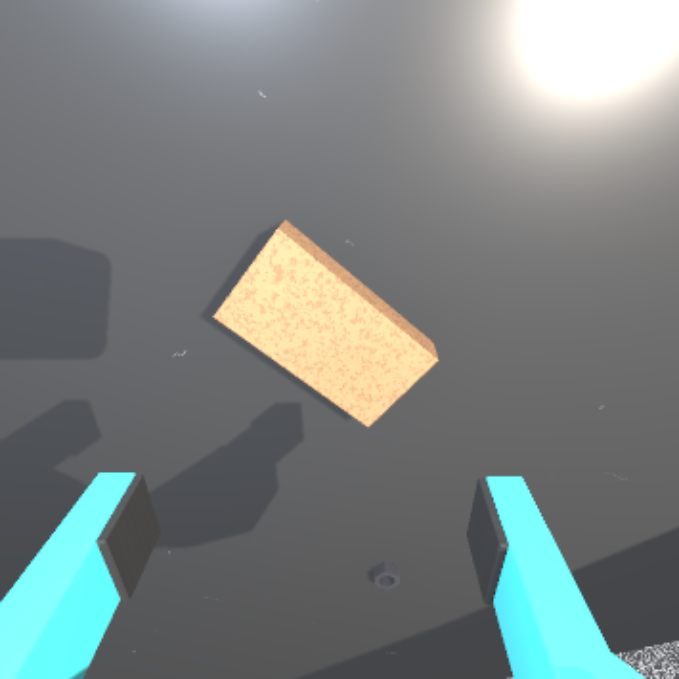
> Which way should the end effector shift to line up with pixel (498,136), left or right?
It's right for pixel (498,136).
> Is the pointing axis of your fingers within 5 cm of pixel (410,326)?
Yes
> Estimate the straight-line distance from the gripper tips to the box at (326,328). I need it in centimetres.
10.3 cm in a straight line.
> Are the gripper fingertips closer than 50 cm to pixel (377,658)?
Yes
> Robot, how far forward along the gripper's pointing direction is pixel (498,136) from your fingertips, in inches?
I'd say 5.0 in.
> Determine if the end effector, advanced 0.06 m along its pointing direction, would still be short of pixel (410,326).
Yes
